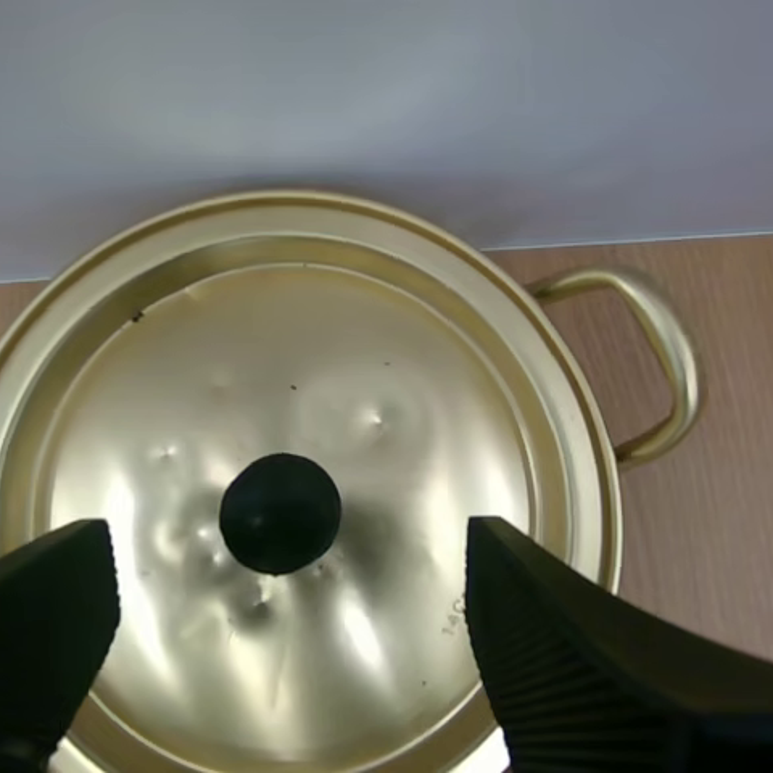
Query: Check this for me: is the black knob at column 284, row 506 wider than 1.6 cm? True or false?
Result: true
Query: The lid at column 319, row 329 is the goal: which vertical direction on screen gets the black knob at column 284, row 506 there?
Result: up
